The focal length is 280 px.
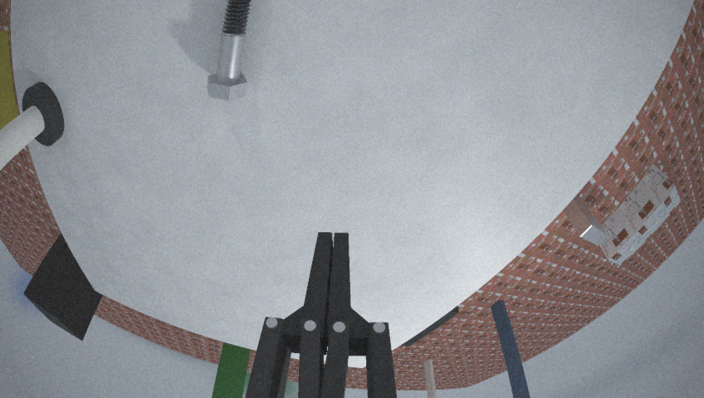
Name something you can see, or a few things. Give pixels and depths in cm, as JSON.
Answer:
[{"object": "bolt", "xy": [231, 54], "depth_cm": 17.6}]

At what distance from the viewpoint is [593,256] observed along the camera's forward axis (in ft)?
5.357

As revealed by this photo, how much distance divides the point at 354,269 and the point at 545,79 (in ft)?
1.081

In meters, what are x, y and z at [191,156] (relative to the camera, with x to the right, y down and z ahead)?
(-0.170, -0.045, 0.261)

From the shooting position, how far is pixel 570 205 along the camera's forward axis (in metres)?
1.084

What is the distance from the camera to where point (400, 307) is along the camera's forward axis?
0.457 meters

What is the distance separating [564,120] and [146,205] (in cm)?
51.2

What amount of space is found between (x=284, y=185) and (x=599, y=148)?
1.239ft

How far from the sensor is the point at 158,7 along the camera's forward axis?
0.160 meters

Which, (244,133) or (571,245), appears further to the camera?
(571,245)

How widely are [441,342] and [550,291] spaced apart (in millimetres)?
1168

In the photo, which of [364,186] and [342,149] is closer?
[342,149]

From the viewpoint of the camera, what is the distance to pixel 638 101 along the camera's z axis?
19.6cm

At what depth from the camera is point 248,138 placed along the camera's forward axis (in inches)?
9.86

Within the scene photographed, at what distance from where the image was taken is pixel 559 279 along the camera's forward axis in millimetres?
1808

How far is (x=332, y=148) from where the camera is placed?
0.258m

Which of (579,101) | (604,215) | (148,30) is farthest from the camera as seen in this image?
(604,215)

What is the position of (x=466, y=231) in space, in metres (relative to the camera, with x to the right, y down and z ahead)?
(0.145, 0.041, 0.333)
